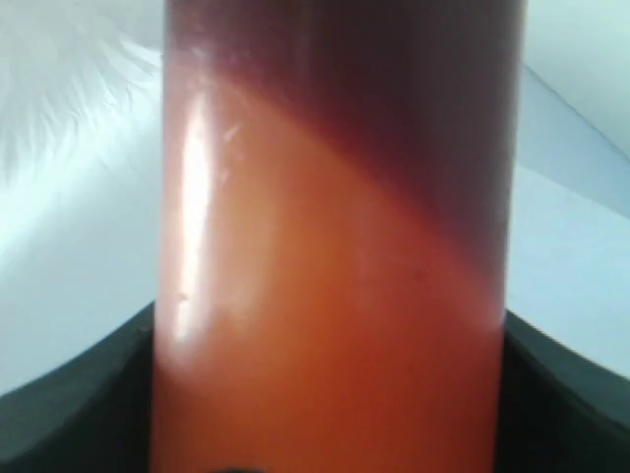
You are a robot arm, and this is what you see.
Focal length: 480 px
What's the distance from my viewpoint to the bottle at (x=334, y=275)? Use a full sentence. The estimated depth of the bottle at (x=334, y=275) from the camera is 74 mm.
I'd like to know how much farther the surface at (x=127, y=251) is than the surface at (x=245, y=296) from where the camera is. Use a full sentence. The extra depth of the surface at (x=127, y=251) over the surface at (x=245, y=296) is 245 mm.
How far does the camera sit from the surface at (x=566, y=67)? Use a full sentence. As far as I can tell, the surface at (x=566, y=67) is 392 mm from the camera.
Tell me the distance from the viewpoint to the surface at (x=117, y=271). Use a full sentence. The surface at (x=117, y=271) lies at roughly 320 mm from the camera.
Give the depth of the surface at (x=146, y=201) relative to the camera. Tell me briefly. The surface at (x=146, y=201) sits 328 mm from the camera.
Estimate the distance that separates the surface at (x=146, y=201) and the bottle at (x=334, y=275). Reply in plain English. Straight-line distance, the surface at (x=146, y=201) to the bottle at (x=334, y=275): 279 mm.
Compute the depth of the surface at (x=51, y=270) in camera coordinates. Use a full sentence. Seen from the camera, the surface at (x=51, y=270) lies at a depth of 319 mm.
